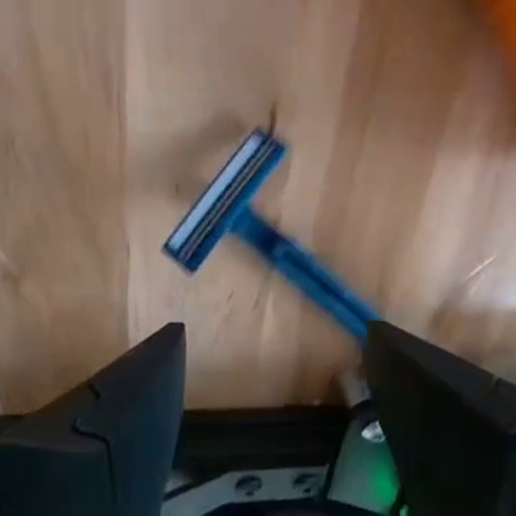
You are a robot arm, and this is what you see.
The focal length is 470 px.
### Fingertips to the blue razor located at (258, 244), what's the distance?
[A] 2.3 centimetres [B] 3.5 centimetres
[B] 3.5 centimetres

